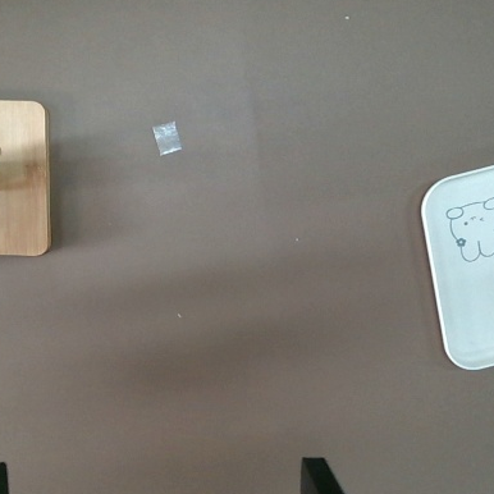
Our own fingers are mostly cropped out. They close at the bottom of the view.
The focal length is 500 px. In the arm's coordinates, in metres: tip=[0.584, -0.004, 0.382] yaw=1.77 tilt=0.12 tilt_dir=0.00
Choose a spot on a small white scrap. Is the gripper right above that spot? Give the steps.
Small white scrap: at (167, 136)
Spot straight below the gripper: (188, 267)
Gap right in the picture ≈ -0.020 m
Gap up in the picture ≈ 0.139 m
Picture right, in the arm's axes = (cos(yaw), sin(yaw)) = (cos(1.77), sin(1.77)) = (-0.198, 0.980)
Picture up, in the arm's axes = (-sin(yaw), cos(yaw)) = (-0.980, -0.198)
Move = gap right * picture right + gap up * picture up = -0.020 * (-0.198, 0.980) + 0.139 * (-0.980, -0.198) = (-0.132, -0.047) m
New position = tip + move = (0.584, -0.004) + (-0.132, -0.047) = (0.452, -0.051) m
Distance to move = sqrt((-0.132)^2 + (-0.047)^2) = 0.140 m
Lined up (within 0.02 m)? 0.140 >= 0.02, so no
